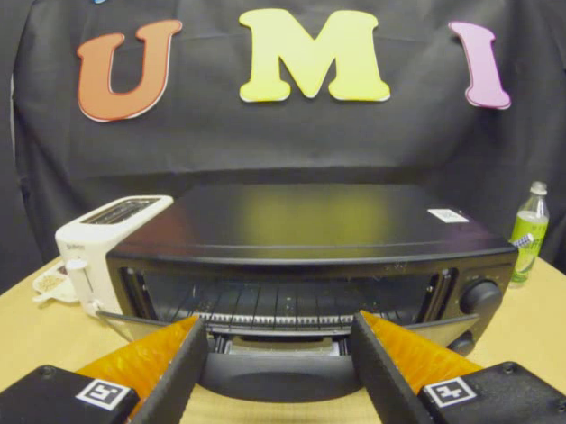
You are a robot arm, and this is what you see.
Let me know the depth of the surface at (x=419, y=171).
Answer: 64cm.
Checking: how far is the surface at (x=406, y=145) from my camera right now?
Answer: Its depth is about 62cm.
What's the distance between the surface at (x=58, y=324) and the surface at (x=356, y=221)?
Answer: Best guess: 44cm.
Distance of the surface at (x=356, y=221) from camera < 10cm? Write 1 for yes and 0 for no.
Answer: 0
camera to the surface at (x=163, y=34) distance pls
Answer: I'd estimate 56cm.
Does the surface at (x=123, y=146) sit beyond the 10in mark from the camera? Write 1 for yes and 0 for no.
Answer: 1
